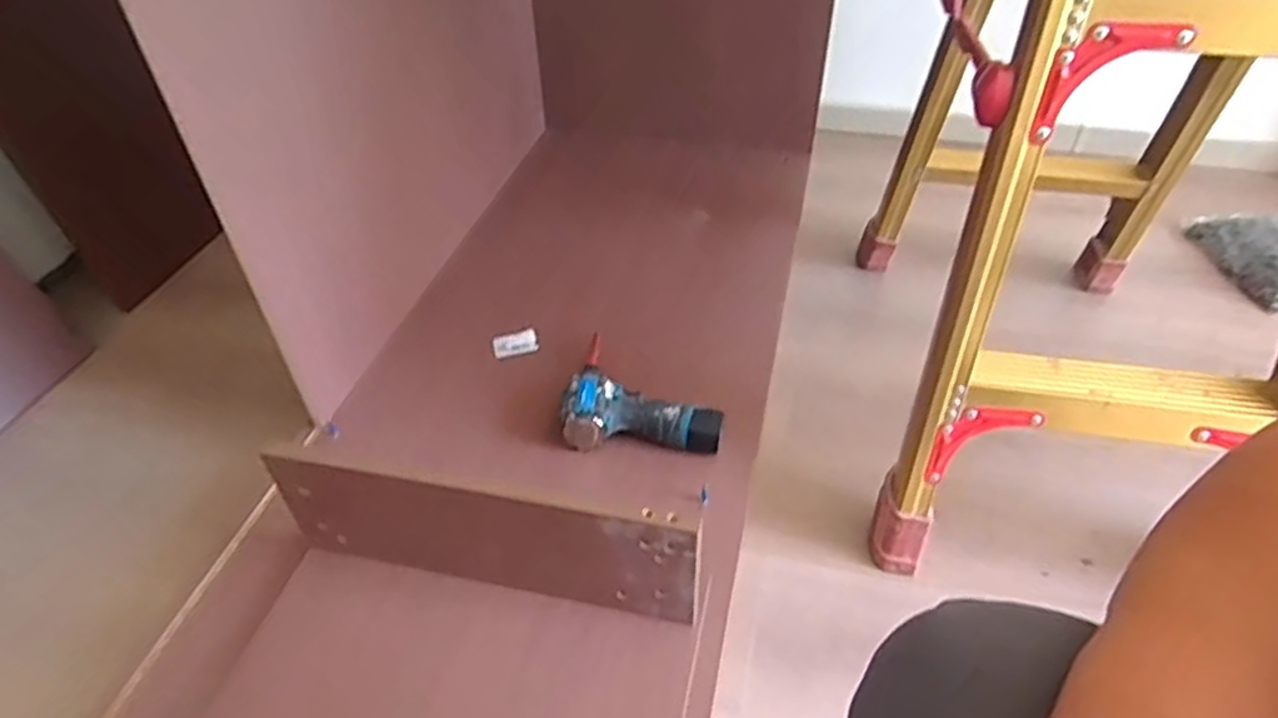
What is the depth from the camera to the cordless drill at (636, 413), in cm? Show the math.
Edge pixels: (580, 370), (717, 453)
True size across the view ≈ 21.2 cm
Apparent size = sqrt((717 - 580)^2 + (453 - 370)^2) = 160 px
Focal length ≈ 760 px
Depth = focal length * true size / apparent size = 760 * 21.2 / 160 = 100.7 cm
